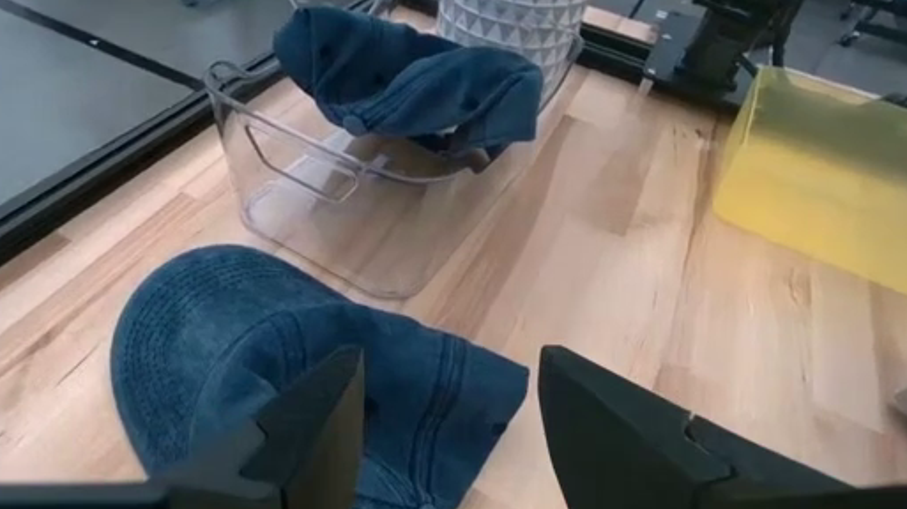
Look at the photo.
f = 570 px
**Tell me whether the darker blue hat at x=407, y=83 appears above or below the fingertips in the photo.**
In the photo, the darker blue hat at x=407, y=83 is above the fingertips.

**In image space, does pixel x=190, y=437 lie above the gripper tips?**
No.

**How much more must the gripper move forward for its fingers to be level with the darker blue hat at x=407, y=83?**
I'd say 25.5 centimeters.

